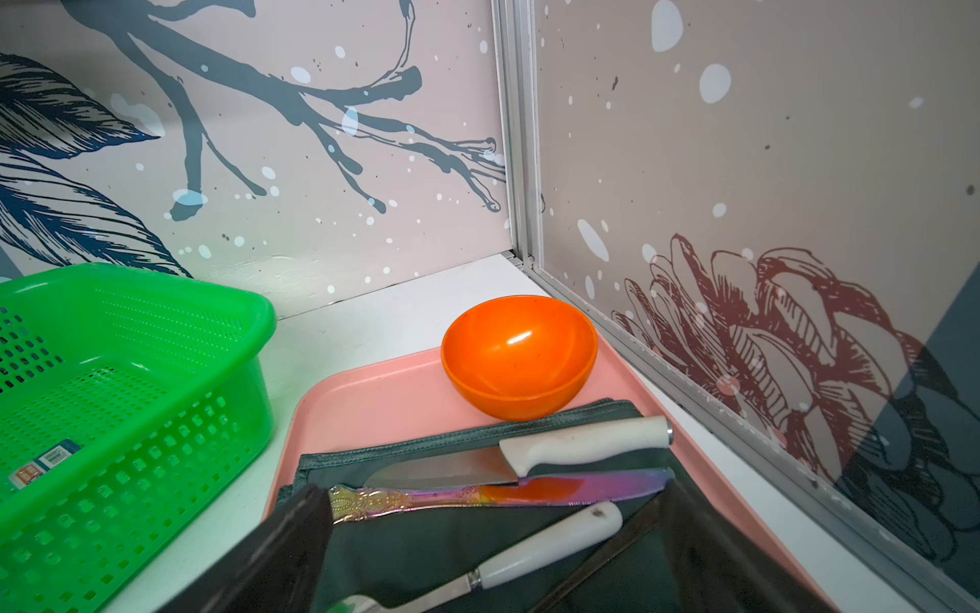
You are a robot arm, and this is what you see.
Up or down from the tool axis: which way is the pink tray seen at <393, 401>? The gripper should go down.
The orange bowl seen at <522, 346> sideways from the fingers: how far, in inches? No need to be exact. Looks like 1 in to the right.
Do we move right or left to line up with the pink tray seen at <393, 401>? I'm going with left.
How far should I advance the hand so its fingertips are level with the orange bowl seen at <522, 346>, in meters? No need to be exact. 0.17 m ahead.
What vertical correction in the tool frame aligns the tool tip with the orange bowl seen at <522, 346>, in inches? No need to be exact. You'd move 3 in down.
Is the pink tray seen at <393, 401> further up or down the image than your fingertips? In the image, the pink tray seen at <393, 401> appears further up.
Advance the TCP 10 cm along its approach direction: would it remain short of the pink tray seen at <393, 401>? Yes.
